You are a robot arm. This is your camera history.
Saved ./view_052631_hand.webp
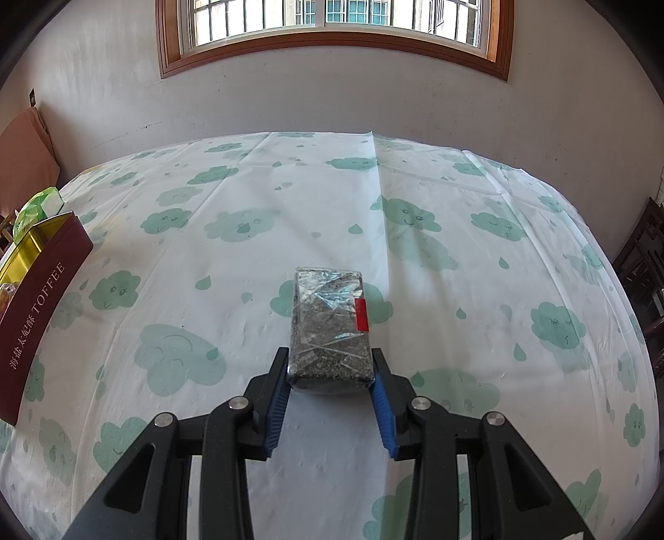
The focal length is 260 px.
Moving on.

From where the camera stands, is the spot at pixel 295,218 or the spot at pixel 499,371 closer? spot at pixel 499,371
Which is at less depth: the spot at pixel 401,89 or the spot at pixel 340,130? spot at pixel 401,89
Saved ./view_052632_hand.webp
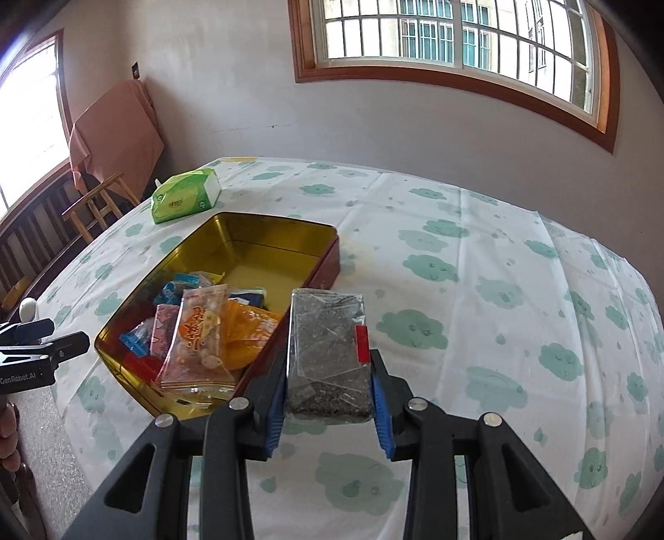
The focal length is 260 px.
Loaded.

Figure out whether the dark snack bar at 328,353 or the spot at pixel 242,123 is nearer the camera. dark snack bar at 328,353
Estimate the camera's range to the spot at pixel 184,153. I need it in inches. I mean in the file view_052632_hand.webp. 65.6
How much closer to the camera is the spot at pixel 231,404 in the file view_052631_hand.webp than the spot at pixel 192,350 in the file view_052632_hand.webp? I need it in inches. 3.3
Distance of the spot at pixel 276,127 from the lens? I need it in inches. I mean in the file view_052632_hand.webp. 47.4
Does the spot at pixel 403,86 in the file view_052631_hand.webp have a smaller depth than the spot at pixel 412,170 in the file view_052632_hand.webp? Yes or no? Yes
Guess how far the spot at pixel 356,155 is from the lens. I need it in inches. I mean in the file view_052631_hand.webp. 12.1
